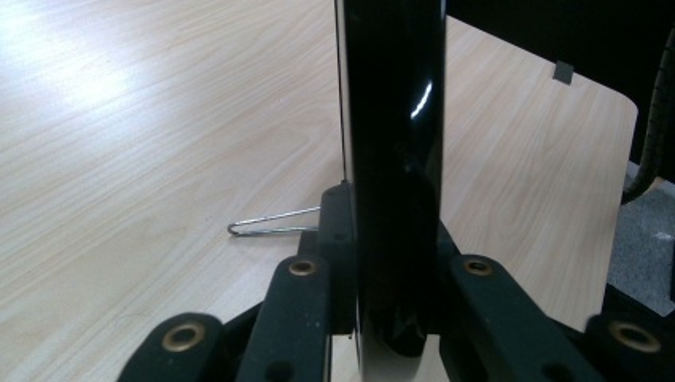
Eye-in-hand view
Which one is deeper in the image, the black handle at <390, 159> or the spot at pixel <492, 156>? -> The spot at pixel <492, 156> lies farther out.
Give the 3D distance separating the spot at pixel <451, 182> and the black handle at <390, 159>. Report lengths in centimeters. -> About 22.4 centimeters apart.
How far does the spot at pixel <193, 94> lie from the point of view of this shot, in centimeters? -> The spot at pixel <193, 94> sits about 28.8 centimeters away.
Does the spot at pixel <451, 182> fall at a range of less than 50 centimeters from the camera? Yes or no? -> yes
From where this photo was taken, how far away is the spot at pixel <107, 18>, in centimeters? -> The spot at pixel <107, 18> sits about 33.7 centimeters away.
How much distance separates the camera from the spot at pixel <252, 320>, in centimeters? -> It's 7.0 centimeters away.
